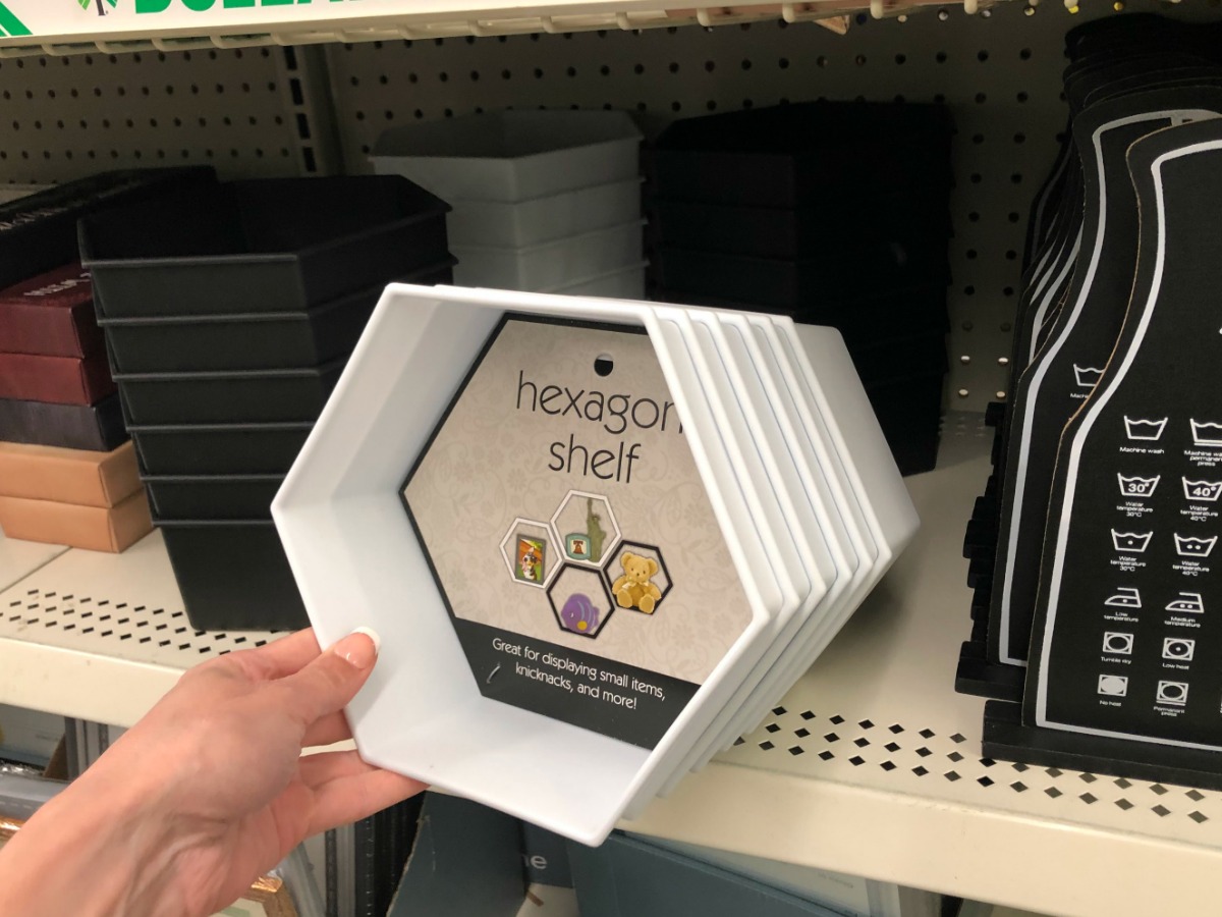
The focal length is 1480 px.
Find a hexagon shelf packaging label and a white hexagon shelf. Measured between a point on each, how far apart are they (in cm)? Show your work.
Hexagon shelf packaging label: at (574, 532), depth ≈ 54.6 cm
White hexagon shelf: at (409, 598), depth ≈ 58.5 cm
Difference across the image ≈ 7.2 cm
Depth difference = 58.5 − 54.6 = 3.9 cm
Total distance = √(difference across the image² + depth difference²) = √(7.2² + 3.9²) = 8.2 cm
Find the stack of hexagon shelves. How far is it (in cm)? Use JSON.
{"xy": [586, 534], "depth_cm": 54.4}
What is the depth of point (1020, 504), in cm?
53.0
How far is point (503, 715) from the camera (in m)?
0.578
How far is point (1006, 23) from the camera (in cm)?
73.2
